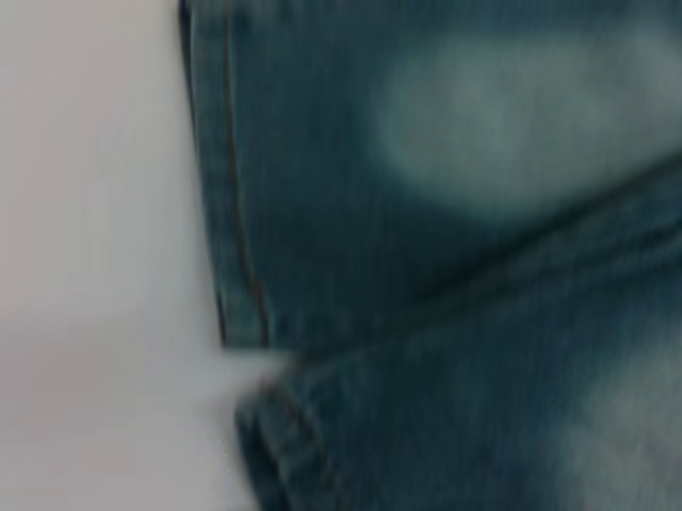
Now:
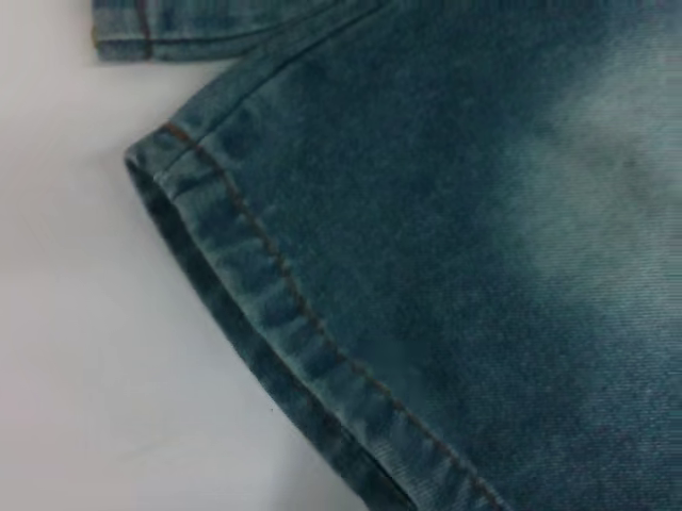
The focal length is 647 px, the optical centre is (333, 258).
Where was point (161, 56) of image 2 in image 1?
[276, 345]
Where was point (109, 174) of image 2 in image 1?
[222, 443]
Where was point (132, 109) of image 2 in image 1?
[247, 386]
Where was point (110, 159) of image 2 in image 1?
[224, 429]
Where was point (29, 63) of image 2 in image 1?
[163, 343]
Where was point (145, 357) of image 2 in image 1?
out of view
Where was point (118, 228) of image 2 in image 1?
[226, 494]
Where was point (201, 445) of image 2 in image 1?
out of view
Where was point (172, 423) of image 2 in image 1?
out of view
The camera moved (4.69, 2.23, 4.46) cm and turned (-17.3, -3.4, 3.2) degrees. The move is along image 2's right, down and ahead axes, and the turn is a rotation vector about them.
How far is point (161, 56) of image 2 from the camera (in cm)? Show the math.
Match in image 1: (276, 345)
Lens distortion: small
Corrected for the turn = (276, 345) rotated by (17.3, 3.4, -3.2) degrees = (314, 150)
Parallax in x = 314 - 161 = 153 px
Pixels from centre = 314 - 333 = -19 px
Depth = (focal length × move right - pixels from centre × move ahead) / parallax = (647 × 4.69 - (-19) × 4.46) / 153 = (3034.43 - (-84.74)) / 153 = 3119.17 / 153 = 20.4 cm
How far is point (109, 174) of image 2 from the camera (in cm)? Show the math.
Match in image 1: (222, 443)
Lens distortion: small
Corrected for the turn = (222, 443) rotated by (17.3, 3.4, -3.2) degrees = (270, 247)
Parallax in x = 270 - 109 = 161 px
Pixels from centre = 270 - 333 = -63 px
Depth = (focal length × move right - pixels from centre × move ahead) / parallax = (647 × 4.69 - (-63) × 4.46) / 161 = (3034.43 - (-280.98)) / 161 = 3315.41 / 161 = 20.6 cm
